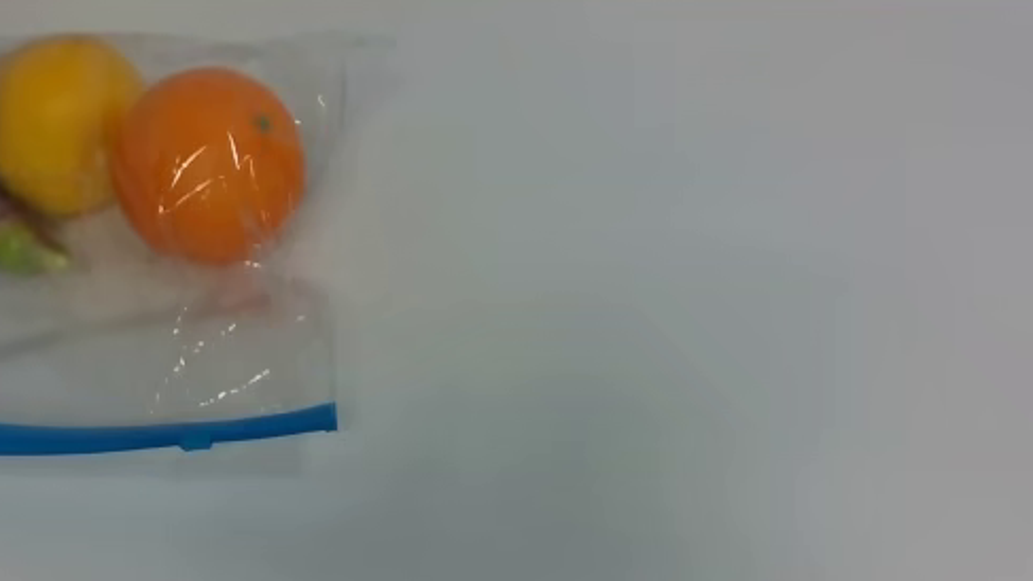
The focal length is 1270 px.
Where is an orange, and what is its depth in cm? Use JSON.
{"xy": [208, 157], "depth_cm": 48.4}
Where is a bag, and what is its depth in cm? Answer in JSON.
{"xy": [15, 259], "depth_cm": 52.5}
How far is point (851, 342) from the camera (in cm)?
47.5
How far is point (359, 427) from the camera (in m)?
0.467
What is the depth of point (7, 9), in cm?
64.2
